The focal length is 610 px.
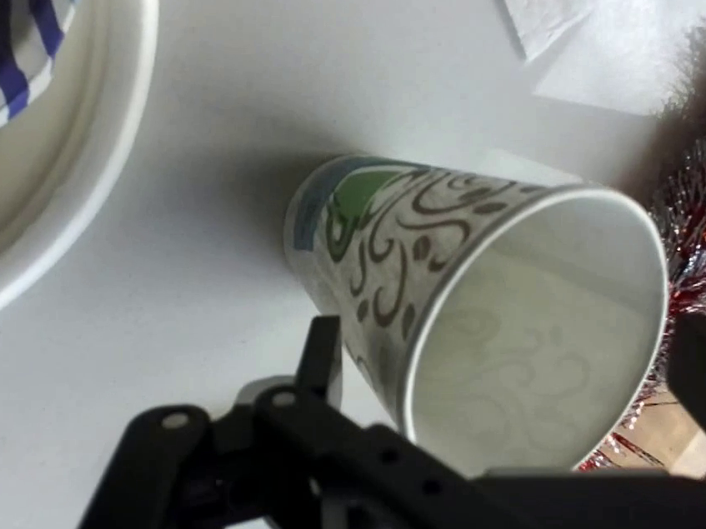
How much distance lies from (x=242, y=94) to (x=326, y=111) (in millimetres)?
31

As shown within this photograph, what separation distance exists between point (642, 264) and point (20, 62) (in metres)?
0.164

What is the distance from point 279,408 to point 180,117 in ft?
0.415

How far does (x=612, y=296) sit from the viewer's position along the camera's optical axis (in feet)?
0.574

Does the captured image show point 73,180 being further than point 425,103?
No

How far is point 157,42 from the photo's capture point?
19.4cm

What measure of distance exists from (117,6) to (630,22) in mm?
221

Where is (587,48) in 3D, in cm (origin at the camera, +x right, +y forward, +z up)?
(10.5, 26.8, 9.7)

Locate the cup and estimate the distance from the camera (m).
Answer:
(389, 252), 0.157 m

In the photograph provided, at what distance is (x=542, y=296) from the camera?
0.192 meters

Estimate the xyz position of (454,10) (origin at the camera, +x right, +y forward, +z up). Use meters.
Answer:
(0.039, 0.233, 0.098)

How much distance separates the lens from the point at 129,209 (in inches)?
8.27

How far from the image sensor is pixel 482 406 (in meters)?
0.189

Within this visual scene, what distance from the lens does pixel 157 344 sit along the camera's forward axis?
0.233m

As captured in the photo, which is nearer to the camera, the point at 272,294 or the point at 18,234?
the point at 18,234

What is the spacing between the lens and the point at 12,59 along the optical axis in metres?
0.147

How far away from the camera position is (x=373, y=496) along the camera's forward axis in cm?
8.5

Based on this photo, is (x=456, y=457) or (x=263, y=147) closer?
(x=456, y=457)
